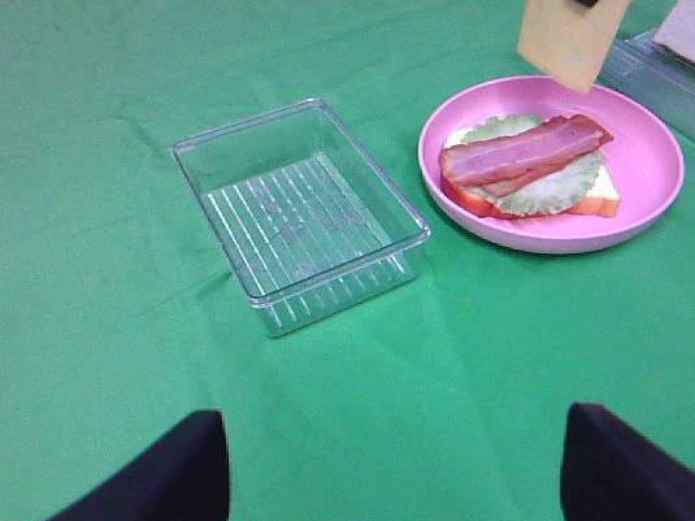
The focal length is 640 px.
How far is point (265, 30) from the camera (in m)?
0.725
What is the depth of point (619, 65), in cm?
62.2
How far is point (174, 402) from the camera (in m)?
0.412
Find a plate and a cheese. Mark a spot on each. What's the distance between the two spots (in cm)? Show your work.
Plate: at (644, 159), depth ≈ 54.1 cm
Cheese: at (567, 38), depth ≈ 48.8 cm
Gap in the image plane ≈ 11.4 cm
Depth gap = 54.1 - 48.8 = 5.3 cm
Straight-line distance = √(gap in the image plane² + depth gap²) = √(11.4² + 5.3²) = 12.6 cm
